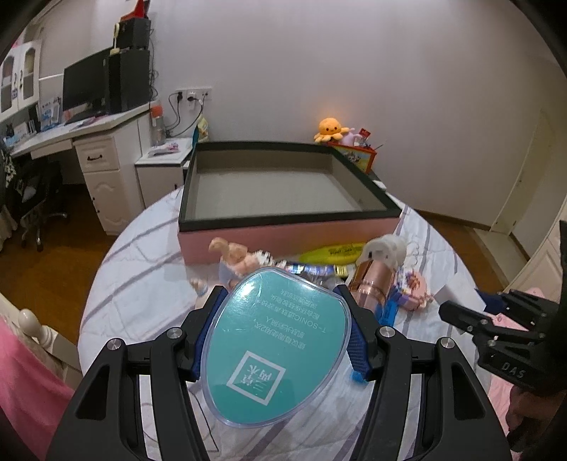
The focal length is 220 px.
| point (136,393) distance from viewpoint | 5.1 centimetres |
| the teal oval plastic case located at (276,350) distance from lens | 7.4 centimetres |
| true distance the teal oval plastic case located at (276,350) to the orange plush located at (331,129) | 128.0 centimetres |
